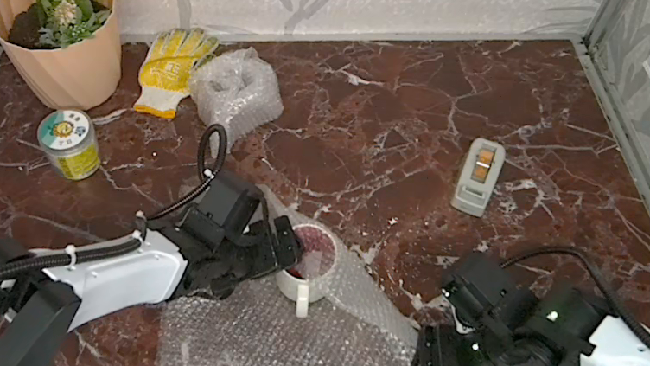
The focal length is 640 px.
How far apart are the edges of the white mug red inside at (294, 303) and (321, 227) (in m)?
0.110
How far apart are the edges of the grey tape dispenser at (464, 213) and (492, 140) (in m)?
0.126
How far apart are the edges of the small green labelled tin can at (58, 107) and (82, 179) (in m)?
0.121
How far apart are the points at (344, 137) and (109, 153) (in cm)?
39.9
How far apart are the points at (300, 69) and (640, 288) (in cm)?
63.7
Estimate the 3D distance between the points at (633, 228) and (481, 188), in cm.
23.8
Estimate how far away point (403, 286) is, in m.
0.920
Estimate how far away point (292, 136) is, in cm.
109.5
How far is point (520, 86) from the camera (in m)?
1.162
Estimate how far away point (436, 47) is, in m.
1.227
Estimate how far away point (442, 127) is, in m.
1.100
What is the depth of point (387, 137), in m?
1.092
